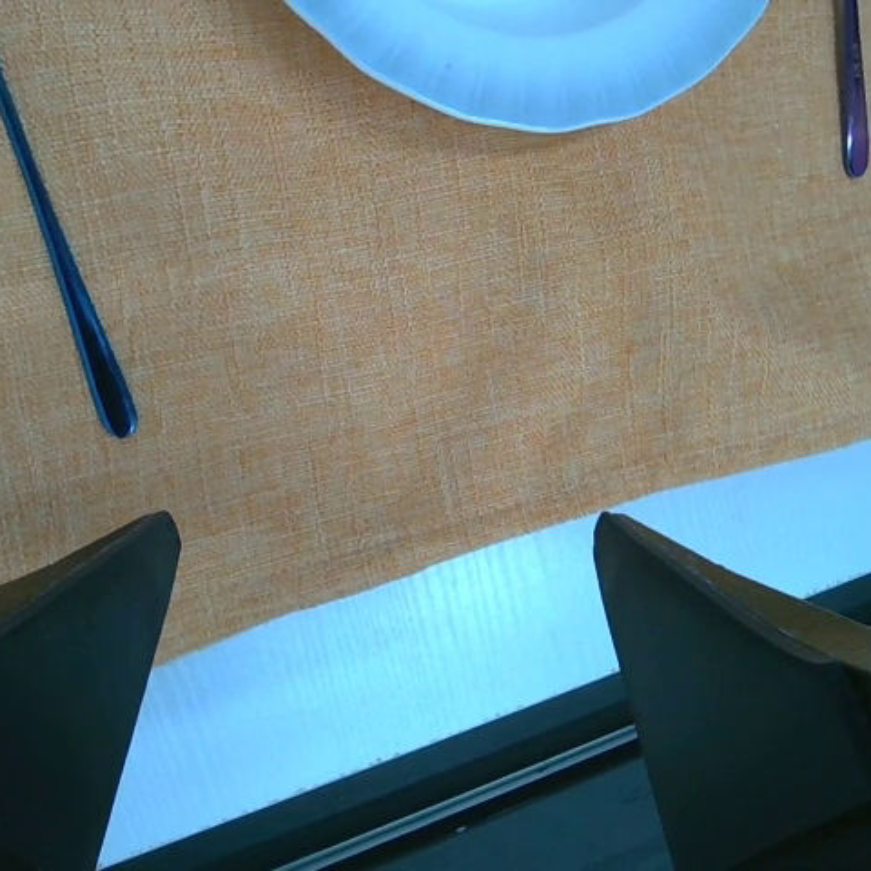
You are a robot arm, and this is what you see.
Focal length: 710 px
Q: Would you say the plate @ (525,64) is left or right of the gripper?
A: right
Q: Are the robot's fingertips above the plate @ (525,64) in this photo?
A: no
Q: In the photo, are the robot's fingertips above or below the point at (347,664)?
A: above
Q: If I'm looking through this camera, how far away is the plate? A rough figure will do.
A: about 22 centimeters
